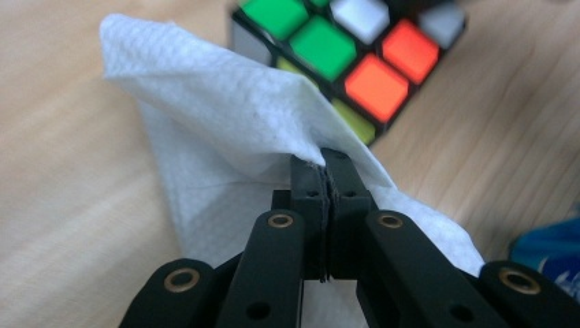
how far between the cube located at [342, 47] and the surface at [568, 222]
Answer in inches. 4.4in.
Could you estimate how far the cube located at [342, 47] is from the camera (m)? 0.085m.
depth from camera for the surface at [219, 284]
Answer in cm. 6.1cm.
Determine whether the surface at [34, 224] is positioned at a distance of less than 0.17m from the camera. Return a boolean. True
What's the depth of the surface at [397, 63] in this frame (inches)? 3.4in.
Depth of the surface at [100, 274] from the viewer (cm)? 10.4cm.
